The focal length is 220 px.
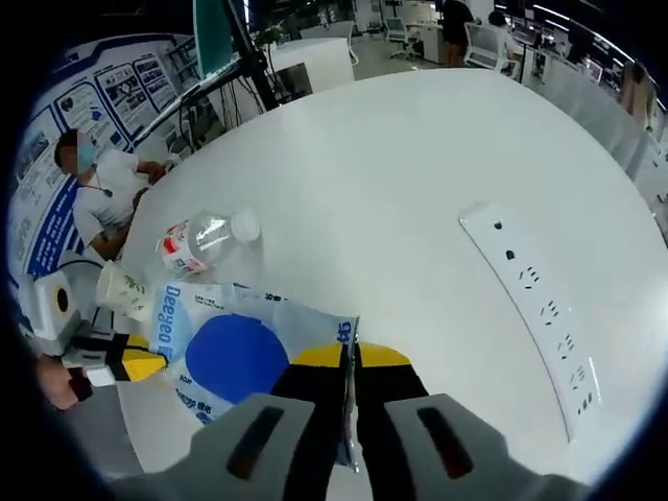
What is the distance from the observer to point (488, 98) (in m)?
0.330

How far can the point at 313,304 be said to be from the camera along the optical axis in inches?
7.11

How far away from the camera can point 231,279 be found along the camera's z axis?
0.682ft

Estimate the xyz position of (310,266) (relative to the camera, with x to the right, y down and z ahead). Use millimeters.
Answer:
(-32, 21, 200)

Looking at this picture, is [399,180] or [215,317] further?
[399,180]

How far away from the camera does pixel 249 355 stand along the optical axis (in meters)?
0.135

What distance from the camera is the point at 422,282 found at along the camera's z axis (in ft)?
0.568

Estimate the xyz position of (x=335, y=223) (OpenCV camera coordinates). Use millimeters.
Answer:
(-10, -20, 219)

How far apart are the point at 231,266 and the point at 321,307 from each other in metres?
0.115

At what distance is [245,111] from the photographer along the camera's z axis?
56.16 inches

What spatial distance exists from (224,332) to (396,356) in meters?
0.132

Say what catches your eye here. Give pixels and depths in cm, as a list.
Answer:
- packet (235, 350): 13.8 cm
- white power strip (527, 303): 14.0 cm

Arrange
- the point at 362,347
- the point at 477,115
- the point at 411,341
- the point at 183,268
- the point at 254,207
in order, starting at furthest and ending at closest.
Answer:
the point at 477,115, the point at 254,207, the point at 183,268, the point at 411,341, the point at 362,347

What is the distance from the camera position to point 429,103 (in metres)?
0.327

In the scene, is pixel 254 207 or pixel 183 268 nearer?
pixel 183 268

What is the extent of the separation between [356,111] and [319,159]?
0.480 feet

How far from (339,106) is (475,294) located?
38.7 cm

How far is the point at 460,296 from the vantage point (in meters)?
0.160
